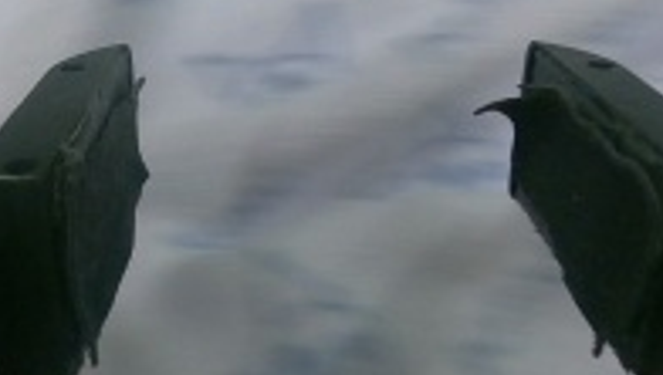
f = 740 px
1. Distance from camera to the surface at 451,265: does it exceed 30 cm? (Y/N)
N.
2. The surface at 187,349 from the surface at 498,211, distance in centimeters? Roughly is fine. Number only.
6
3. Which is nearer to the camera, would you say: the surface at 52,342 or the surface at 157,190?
surface at 52,342
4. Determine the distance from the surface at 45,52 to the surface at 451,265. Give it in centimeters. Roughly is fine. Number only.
9
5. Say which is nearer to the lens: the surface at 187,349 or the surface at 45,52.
surface at 187,349
